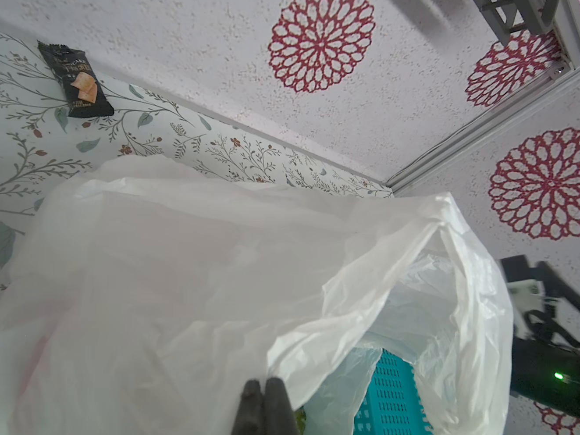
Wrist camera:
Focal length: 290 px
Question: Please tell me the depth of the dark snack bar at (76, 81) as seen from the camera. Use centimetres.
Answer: 32.5cm.

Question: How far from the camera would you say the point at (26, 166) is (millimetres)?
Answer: 278mm.

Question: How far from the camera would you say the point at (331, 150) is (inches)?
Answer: 27.0in.

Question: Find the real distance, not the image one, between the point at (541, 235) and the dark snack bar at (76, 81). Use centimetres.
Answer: 83.3cm.

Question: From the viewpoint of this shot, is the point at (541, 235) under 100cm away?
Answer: Yes.

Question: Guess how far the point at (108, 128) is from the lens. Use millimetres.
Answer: 352mm.

